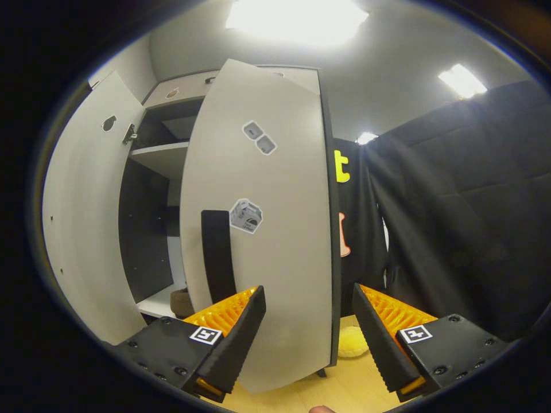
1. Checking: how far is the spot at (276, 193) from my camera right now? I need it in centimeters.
31.0
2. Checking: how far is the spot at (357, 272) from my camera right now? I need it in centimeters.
99.1
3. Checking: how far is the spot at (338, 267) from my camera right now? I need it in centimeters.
32.4
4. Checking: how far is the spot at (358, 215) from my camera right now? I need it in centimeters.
110.4
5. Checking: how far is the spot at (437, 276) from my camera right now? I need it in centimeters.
58.0
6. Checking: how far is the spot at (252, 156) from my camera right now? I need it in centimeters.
30.3
